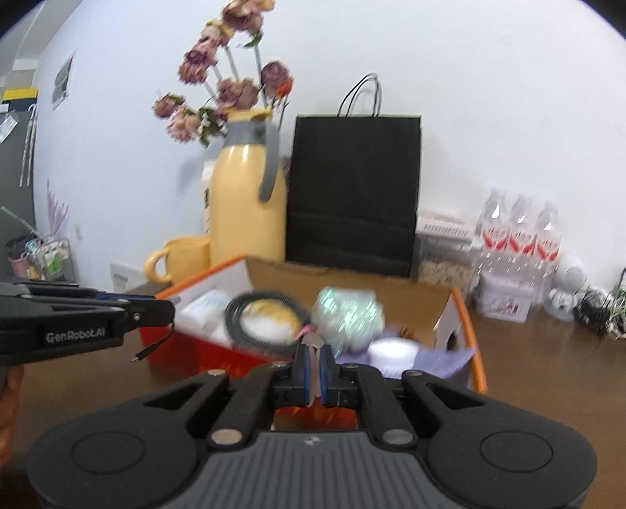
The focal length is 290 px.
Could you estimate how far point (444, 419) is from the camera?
0.06m

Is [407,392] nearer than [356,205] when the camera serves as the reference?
Yes

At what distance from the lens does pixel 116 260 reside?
3.548 feet

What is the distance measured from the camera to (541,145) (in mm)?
414

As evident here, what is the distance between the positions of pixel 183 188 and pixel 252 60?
0.44m

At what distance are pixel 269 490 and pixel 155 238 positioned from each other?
1.06 m

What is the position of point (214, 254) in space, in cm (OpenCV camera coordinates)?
(-17.4, -4.8, 48.8)

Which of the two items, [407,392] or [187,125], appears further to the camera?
[187,125]

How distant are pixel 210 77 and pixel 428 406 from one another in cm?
91.2

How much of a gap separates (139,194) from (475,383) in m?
1.12

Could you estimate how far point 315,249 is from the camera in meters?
0.57

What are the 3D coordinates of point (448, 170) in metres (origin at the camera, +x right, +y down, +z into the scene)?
(0.277, -0.230, 0.523)

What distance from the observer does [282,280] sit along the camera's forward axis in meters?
0.45

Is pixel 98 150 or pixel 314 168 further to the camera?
pixel 98 150

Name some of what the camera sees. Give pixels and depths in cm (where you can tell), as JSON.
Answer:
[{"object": "shiny crumpled plastic ball", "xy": [346, 313], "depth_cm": 24.7}, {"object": "white round lid", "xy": [392, 351], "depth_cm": 23.0}, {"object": "coiled black braided cable", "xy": [235, 313]}]

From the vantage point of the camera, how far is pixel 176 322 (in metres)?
0.26

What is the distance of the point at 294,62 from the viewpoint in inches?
21.97

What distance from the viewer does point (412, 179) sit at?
1.482ft
